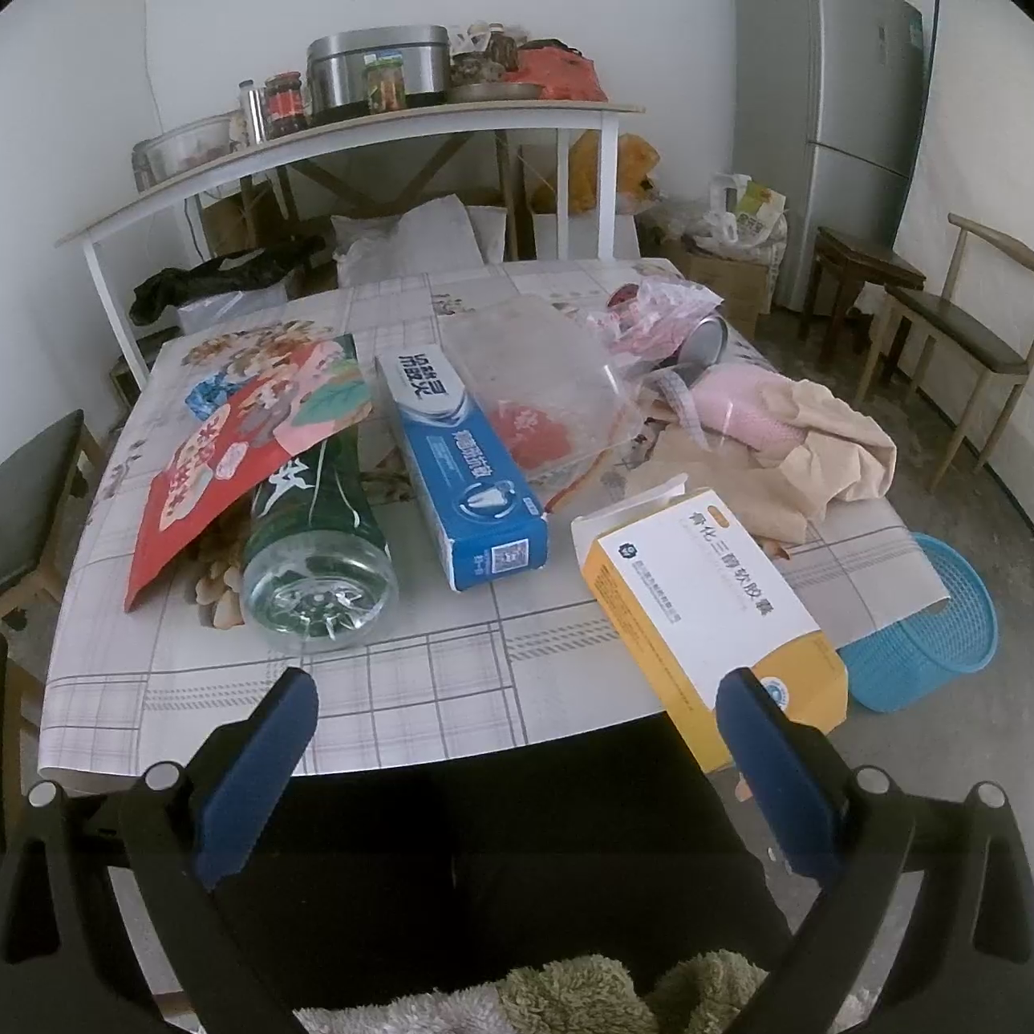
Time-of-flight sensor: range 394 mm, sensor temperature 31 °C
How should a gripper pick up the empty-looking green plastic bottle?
Grip it gently around its sides so the thin plastic doesn't get crushed.
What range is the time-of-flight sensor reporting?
The time-of-flight sensor reports a range of 394 mm.
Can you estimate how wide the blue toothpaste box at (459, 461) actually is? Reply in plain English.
0.051 m wide.
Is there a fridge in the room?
Yes, there is
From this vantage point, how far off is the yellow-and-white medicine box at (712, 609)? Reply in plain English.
The depth is 0.202 m.
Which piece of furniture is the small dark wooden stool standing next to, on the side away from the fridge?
A wooden chair
